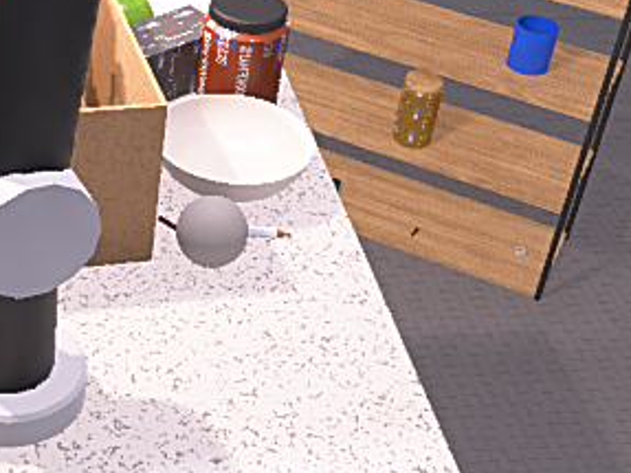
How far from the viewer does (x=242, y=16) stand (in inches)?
54.20

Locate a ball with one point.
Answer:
[212, 232]

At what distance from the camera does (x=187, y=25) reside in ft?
4.828

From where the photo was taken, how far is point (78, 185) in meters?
0.930

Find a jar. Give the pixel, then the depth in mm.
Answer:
(242,45), 1379 mm

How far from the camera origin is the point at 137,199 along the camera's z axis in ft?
3.933

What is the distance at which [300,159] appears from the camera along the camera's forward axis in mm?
1367

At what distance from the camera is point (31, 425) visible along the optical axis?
1.026 meters

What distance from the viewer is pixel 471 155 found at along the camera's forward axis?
2.830 m

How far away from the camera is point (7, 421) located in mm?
1016

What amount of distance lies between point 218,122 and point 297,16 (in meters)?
1.384

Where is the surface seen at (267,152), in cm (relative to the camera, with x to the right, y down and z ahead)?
(-4.9, -8.6, 140.0)

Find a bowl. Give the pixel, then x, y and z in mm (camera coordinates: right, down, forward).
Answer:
(234,146), at (-84, -93, 1407)

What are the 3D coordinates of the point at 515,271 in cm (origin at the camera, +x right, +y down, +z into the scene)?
(41.0, 7.2, 289.7)
